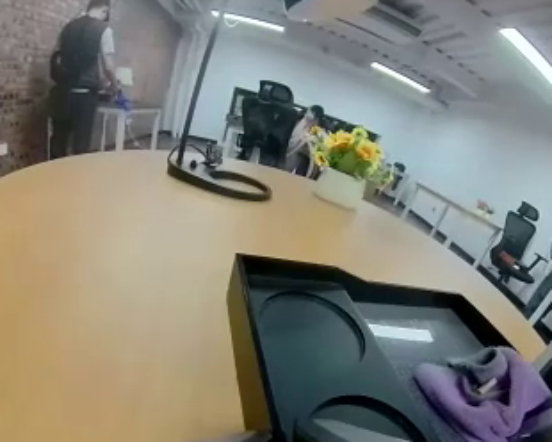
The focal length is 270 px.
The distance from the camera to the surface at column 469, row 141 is 4.11 metres.
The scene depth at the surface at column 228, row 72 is 4.83 metres.
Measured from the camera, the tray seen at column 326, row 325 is 0.17 metres away.
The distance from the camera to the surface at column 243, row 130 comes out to 2.29 metres.
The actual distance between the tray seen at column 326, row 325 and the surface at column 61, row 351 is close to 0.18 metres.
